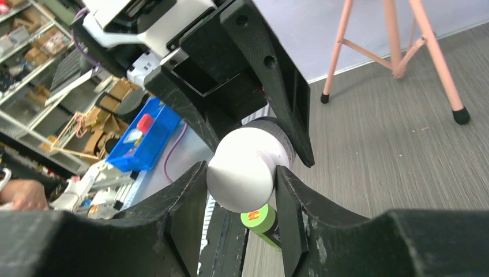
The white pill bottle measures 4 cm across.
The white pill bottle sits 14 cm from the camera.
